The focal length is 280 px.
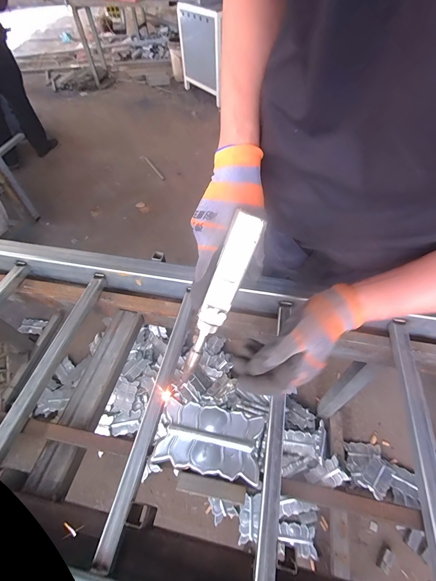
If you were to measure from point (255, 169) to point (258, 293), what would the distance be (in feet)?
0.700

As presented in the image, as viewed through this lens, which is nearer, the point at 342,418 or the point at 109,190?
the point at 342,418

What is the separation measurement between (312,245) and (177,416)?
0.964 ft

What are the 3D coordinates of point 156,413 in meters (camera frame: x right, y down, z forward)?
(-0.084, 0.167, 0.375)

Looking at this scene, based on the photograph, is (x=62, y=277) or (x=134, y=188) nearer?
(x=62, y=277)

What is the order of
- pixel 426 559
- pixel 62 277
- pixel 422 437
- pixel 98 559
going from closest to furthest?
pixel 98 559 < pixel 422 437 < pixel 62 277 < pixel 426 559

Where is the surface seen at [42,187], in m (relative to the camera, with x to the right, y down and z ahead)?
(-1.285, -0.757, 2.034)

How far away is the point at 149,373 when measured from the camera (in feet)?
3.831

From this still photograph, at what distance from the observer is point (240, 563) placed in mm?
300

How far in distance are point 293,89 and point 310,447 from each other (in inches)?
44.33

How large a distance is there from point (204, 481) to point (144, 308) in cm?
29.1

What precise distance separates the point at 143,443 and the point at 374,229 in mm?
380

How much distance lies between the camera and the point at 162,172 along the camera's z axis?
2418 millimetres

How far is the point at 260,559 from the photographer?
0.286m

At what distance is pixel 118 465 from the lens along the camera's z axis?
1.114 metres

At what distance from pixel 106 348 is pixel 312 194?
401mm

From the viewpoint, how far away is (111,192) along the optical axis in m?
2.192

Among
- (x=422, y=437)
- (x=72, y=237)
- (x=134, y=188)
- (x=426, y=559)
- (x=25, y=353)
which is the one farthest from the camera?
(x=134, y=188)

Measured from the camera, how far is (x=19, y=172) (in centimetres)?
230.2

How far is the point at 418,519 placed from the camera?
31.8cm

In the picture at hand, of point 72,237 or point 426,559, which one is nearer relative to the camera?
point 426,559

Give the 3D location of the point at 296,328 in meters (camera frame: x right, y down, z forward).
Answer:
(0.088, 0.043, 0.313)

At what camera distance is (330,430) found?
109.8 cm
